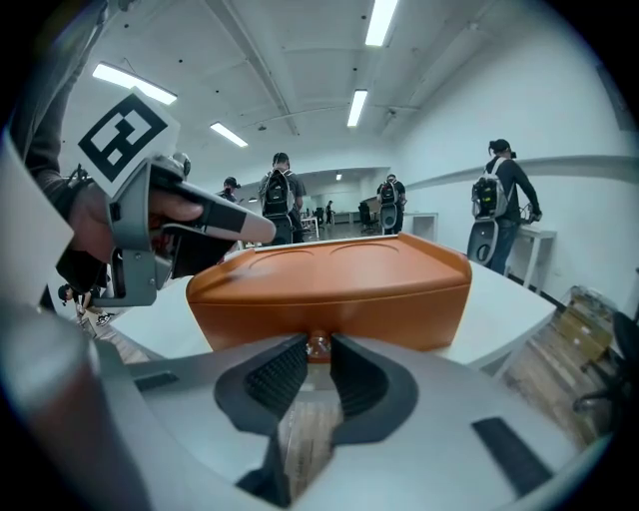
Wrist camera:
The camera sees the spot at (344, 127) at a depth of 3.4 metres.
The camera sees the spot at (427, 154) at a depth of 2.3 metres.
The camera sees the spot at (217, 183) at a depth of 4.1 metres.
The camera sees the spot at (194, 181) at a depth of 4.0 metres.
